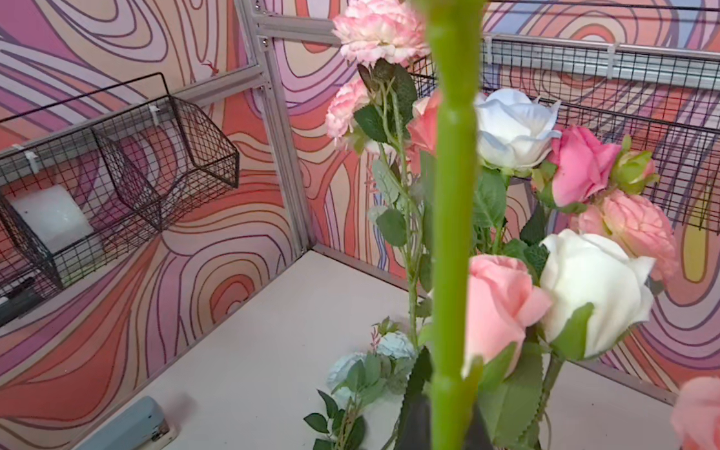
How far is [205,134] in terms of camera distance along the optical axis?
780mm

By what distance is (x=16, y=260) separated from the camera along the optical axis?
0.66 meters

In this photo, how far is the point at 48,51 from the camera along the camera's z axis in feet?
2.03

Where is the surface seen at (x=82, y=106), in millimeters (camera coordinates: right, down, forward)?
(-369, -157, 663)

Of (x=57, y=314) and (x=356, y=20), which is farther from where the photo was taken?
(x=57, y=314)

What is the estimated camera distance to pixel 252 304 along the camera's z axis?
90.5cm

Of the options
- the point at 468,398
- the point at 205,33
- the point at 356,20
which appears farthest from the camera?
the point at 205,33

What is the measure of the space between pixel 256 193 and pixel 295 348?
0.30 m

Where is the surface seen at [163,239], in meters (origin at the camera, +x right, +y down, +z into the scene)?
(-0.320, 0.016, 0.819)

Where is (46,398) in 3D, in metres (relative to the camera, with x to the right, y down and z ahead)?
(-0.441, 0.227, 0.762)

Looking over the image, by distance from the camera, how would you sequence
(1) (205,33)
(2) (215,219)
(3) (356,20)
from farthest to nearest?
1. (2) (215,219)
2. (1) (205,33)
3. (3) (356,20)

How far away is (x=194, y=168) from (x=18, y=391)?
358 millimetres

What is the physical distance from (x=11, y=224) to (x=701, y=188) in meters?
0.84

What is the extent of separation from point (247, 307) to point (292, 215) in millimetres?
203

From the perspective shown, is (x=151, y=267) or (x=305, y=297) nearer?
(x=151, y=267)

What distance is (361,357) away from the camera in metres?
0.70

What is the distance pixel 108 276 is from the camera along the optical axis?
77.4cm

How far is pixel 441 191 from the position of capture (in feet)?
0.20

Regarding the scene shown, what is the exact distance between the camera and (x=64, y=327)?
0.75 meters

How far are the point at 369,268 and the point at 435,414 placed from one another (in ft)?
2.86

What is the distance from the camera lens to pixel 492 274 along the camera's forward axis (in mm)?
192

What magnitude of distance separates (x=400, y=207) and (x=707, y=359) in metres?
0.53

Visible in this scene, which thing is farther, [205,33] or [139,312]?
[139,312]
